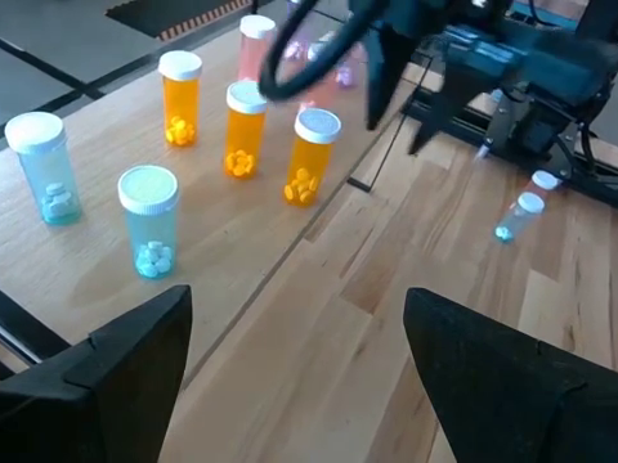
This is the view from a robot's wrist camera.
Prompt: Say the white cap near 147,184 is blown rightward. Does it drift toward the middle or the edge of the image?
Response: the middle

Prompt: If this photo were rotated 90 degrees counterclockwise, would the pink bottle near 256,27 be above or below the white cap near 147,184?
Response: above

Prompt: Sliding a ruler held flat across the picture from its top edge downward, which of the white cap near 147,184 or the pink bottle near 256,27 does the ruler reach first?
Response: the pink bottle

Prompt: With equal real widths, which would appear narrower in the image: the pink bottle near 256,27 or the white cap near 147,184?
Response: the pink bottle

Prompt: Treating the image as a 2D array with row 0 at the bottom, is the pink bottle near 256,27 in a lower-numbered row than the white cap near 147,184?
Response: no

